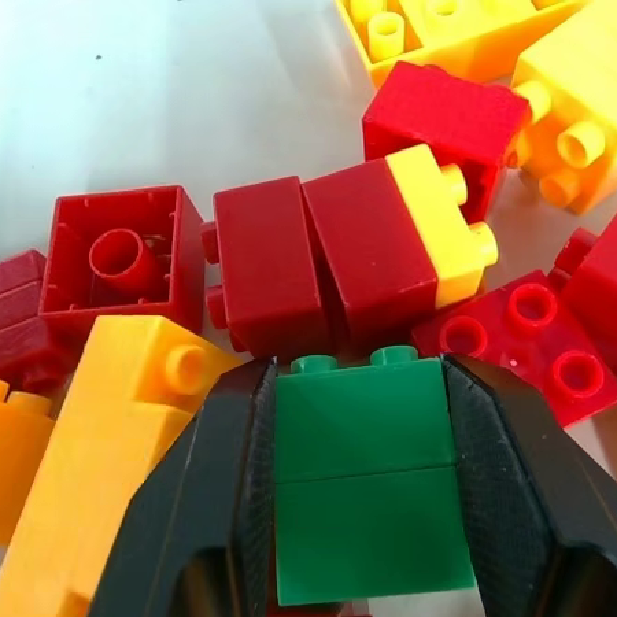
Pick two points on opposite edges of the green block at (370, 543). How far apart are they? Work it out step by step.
Real size ≈ 1.8 cm
Edge pixels: (364, 476), (376, 595)
Size in pixels = √((376 − 364)² + (595 − 476)²) = 120 px
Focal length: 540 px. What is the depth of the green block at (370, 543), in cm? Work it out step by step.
Distance = focal length × real size / size in pixels = 540 × 1.8 / 120 = 8.1 cm
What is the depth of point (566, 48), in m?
0.111
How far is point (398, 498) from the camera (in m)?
0.087
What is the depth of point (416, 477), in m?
0.088
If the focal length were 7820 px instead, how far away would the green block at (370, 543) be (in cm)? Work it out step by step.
Distance = focal length × real size / size in pixels = 7820 × 1.8 / 120 = 117.3 cm
